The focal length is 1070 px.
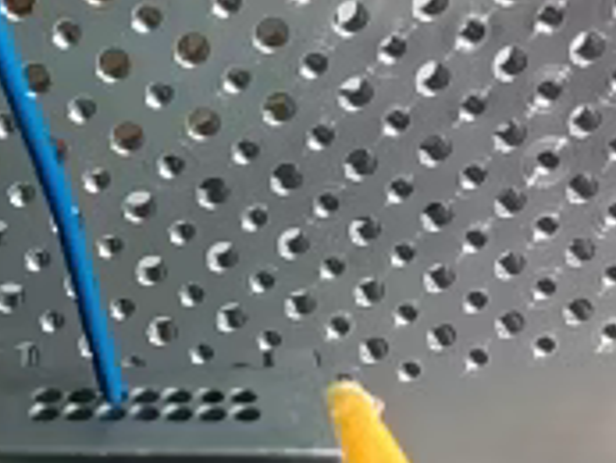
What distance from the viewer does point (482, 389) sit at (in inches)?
12.32

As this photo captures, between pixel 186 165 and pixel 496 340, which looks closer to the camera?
pixel 186 165

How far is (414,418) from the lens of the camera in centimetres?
31.3

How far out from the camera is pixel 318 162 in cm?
27.1

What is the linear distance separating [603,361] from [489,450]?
0.040 metres

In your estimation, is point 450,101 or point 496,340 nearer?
point 450,101

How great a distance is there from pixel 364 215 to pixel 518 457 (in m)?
0.095

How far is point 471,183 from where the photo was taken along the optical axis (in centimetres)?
28.5

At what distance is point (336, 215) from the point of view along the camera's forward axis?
27.9 centimetres

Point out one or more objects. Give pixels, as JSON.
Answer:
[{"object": "cable", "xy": [23, 119]}, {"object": "black connector", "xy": [140, 450]}]

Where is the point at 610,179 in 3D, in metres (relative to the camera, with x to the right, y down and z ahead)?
(0.076, -0.013, 0.292)

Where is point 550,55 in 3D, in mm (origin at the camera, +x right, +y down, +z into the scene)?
(57, -42, 273)

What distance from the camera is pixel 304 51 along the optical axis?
0.846 ft

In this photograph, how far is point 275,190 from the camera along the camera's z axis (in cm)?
27.3

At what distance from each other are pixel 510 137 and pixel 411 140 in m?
0.027

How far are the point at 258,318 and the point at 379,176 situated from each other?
4.9cm

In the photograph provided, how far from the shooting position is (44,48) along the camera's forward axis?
0.802 feet
